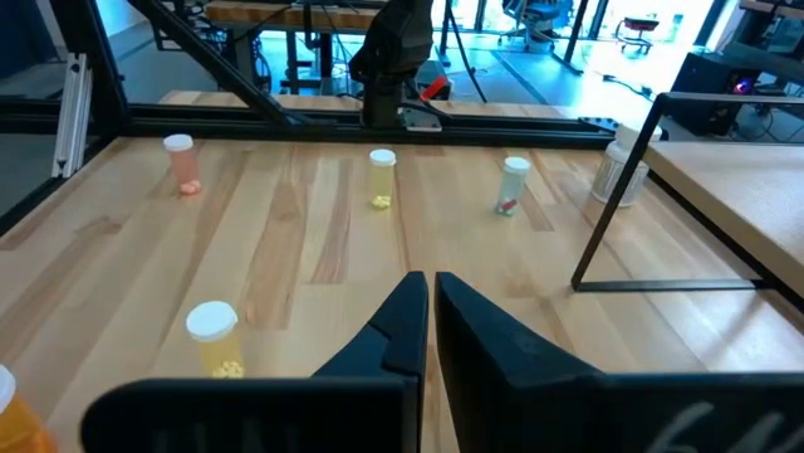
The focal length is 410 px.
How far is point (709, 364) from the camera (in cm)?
30.8
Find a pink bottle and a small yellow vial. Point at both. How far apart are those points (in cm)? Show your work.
Pink bottle: at (177, 142), depth ≈ 42.1 cm
Small yellow vial: at (383, 157), depth ≈ 42.0 cm
Difference across the image ≈ 21.5 cm
Depth difference = 42.1 − 42.0 = 0.1 cm
Straight-line distance = √(difference across the image² + depth difference²) = √(21.5² + 0.1²) = 21.5 cm
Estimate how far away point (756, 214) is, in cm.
20.8
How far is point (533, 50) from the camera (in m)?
4.391
